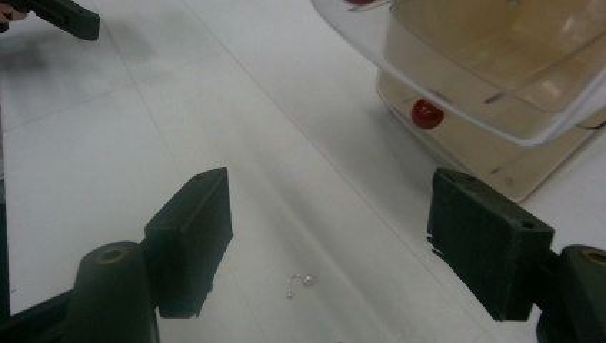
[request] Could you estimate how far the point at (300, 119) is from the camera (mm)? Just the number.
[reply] 247
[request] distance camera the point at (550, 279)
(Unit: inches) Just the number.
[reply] 2.5
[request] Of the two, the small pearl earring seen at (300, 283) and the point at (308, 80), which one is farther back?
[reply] point at (308, 80)
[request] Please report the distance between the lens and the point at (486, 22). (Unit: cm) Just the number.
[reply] 24.4
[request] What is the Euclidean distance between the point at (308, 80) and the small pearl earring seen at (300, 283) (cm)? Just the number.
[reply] 17.8
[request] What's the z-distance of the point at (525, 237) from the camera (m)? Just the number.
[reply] 0.067
